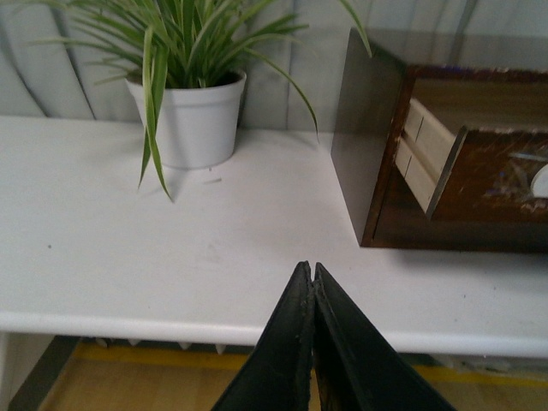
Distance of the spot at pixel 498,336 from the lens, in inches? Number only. 12.5
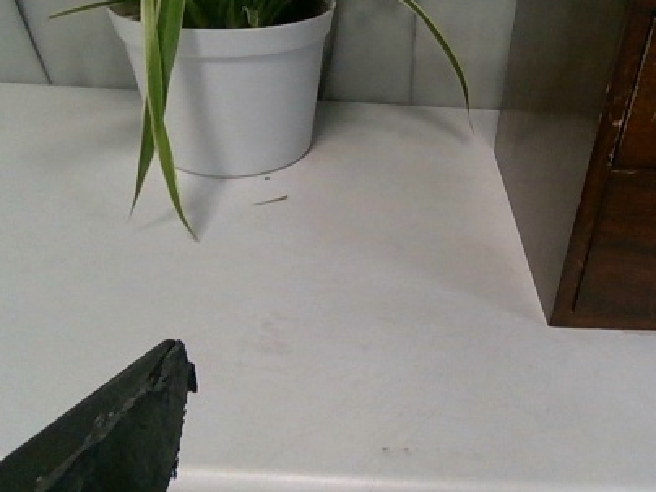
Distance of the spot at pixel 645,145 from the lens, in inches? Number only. 12.6
